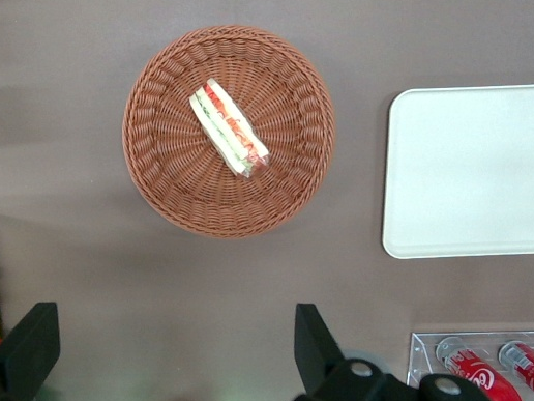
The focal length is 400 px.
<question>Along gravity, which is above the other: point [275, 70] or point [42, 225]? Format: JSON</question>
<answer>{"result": "point [275, 70]"}</answer>
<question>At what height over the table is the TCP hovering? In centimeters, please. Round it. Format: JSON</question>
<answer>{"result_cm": 46}</answer>
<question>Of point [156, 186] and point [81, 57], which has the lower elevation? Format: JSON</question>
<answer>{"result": "point [81, 57]"}</answer>
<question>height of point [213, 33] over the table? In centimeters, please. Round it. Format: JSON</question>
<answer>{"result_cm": 6}</answer>
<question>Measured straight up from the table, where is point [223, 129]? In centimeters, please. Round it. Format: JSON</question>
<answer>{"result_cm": 10}</answer>
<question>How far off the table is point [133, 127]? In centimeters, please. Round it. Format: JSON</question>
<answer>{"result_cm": 5}</answer>
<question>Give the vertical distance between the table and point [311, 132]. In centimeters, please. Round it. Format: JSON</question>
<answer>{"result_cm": 3}</answer>
